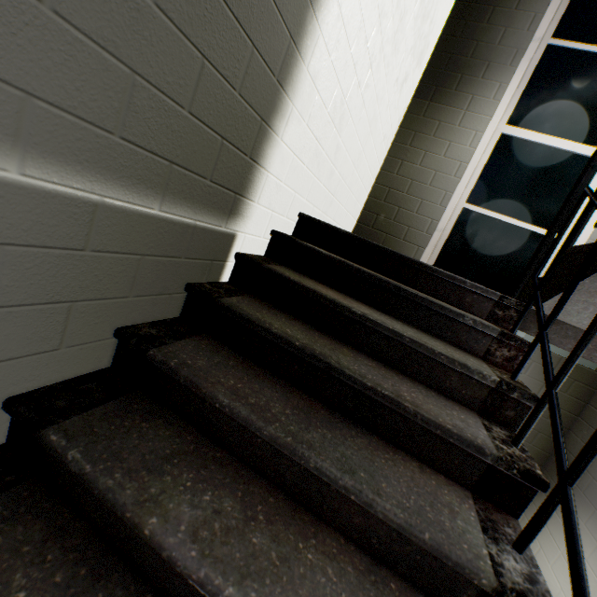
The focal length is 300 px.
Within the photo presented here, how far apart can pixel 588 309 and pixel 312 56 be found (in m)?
1.78

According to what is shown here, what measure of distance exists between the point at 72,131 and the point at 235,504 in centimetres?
105

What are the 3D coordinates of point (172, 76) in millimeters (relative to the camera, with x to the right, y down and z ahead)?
(-369, -649, 871)

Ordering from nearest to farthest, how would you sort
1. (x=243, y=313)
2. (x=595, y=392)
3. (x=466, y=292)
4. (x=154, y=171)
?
(x=154, y=171), (x=243, y=313), (x=466, y=292), (x=595, y=392)

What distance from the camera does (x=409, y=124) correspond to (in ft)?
11.4

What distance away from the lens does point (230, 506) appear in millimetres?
827

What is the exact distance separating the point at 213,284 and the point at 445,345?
1.19m

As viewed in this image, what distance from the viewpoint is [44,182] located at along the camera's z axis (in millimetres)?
713

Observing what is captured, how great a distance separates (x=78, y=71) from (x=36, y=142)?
188 millimetres

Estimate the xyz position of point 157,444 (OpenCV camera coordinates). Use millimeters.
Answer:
(-434, 448, 917)

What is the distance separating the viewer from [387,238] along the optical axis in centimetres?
363

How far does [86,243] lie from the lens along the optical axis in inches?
34.2

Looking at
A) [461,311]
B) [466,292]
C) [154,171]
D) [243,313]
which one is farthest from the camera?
[466,292]

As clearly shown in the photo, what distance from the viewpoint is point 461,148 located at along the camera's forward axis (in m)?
3.30

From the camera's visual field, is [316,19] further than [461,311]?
No

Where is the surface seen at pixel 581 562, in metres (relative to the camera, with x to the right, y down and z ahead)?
(0.63, 0.59, 0.67)

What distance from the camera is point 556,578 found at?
2494mm

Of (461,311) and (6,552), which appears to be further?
(461,311)

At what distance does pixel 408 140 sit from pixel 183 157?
10.7 ft

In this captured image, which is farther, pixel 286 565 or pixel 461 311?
pixel 461 311

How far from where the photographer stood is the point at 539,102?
3.19 metres

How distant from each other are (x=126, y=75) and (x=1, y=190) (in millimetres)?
412

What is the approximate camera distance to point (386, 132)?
10.4 feet
